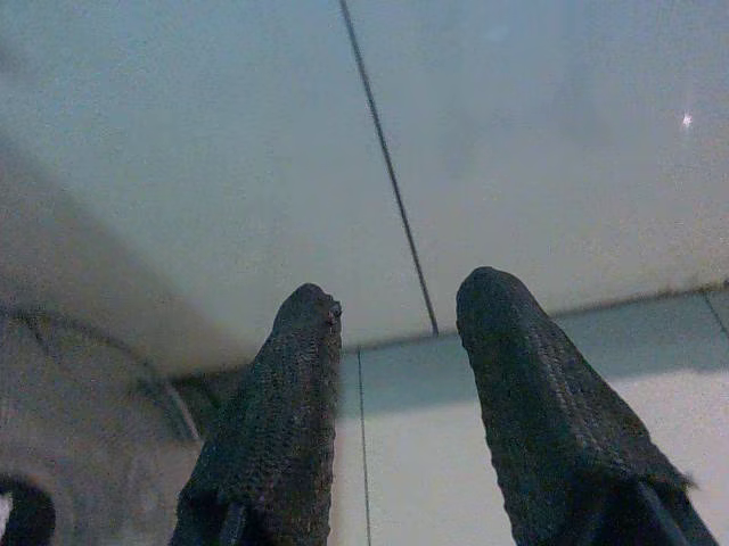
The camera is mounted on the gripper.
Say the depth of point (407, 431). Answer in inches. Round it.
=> approximately 27 inches
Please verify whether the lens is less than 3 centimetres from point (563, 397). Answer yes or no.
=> no
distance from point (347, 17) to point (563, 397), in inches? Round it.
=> approximately 12 inches
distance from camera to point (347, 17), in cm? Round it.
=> approximately 31 centimetres
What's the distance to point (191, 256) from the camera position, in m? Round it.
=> approximately 0.50 metres
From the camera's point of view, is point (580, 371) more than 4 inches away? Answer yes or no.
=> no
